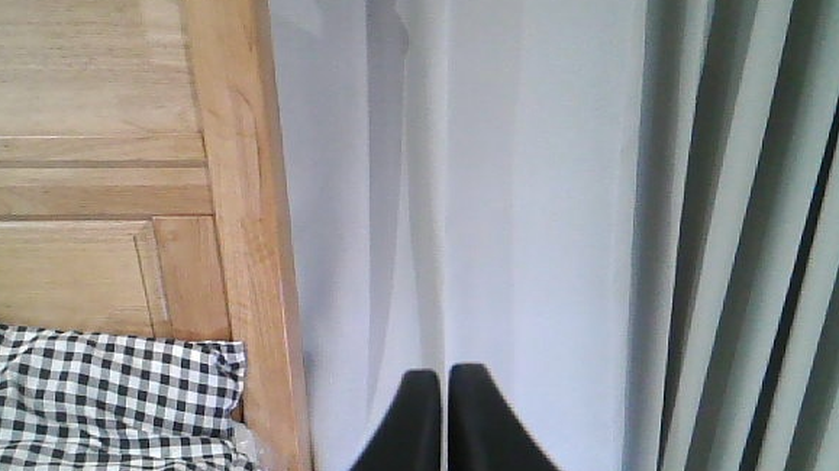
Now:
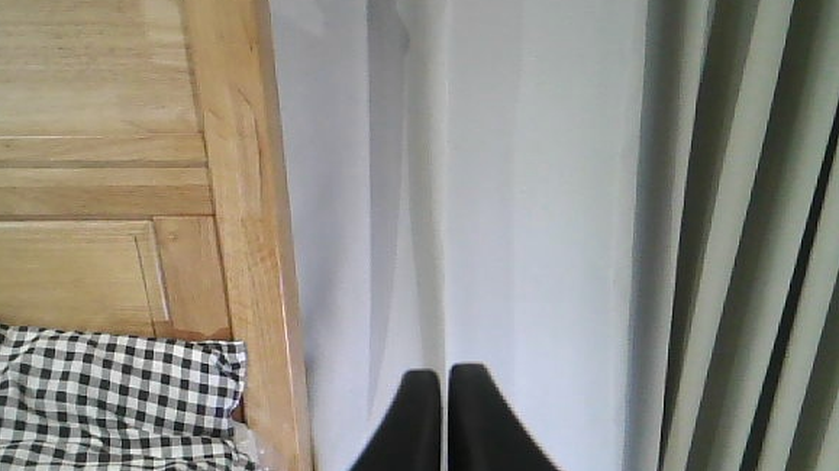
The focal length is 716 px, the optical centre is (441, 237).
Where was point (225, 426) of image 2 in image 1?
[224, 426]
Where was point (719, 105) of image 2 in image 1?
[718, 105]
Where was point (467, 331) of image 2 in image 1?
[466, 331]
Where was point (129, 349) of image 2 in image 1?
[128, 350]
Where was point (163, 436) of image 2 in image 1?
[162, 437]
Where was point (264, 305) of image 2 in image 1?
[263, 305]
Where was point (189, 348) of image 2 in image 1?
[188, 348]
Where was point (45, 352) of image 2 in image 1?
[44, 352]
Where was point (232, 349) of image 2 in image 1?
[231, 350]
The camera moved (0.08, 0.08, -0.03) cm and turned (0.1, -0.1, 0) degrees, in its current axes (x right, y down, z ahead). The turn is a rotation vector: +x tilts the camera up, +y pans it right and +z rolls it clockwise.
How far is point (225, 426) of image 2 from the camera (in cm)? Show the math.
In image 1: (224, 426)
Lens distortion: small
Without the rotation = (224, 426) rotated by (-0.1, 0.1, 0) degrees = (225, 427)
Parallax in y = 427 − 426 = 1 px, too small to triangulate
Depth by eye ≈ 77.4 cm
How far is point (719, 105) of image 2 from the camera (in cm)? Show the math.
In image 1: (718, 105)
Lens distortion: small
Without the rotation = (718, 105) rotated by (-0.1, 0.1, 0) degrees = (719, 106)
Parallax in y = 106 − 105 = 1 px, too small to triangulate
Depth by eye ≈ 90.3 cm
